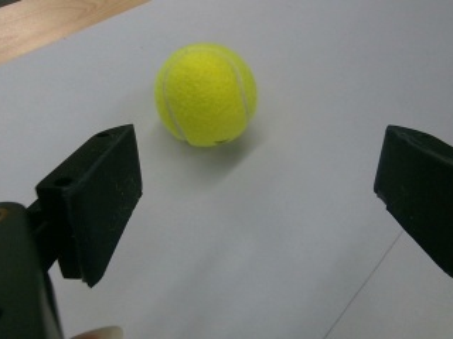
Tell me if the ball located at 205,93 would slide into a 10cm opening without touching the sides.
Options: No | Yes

Yes

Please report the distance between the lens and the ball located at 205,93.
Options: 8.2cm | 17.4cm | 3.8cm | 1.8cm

17.4cm

